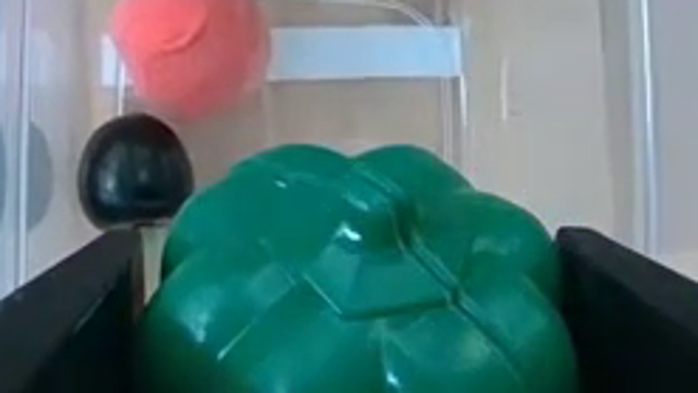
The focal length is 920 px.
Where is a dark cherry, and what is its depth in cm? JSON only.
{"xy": [134, 162], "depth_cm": 18.8}
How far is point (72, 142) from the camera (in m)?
0.21
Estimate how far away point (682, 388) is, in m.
0.08
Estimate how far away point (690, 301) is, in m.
0.09
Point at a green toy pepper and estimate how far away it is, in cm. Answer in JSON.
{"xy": [360, 354], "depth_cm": 8.4}
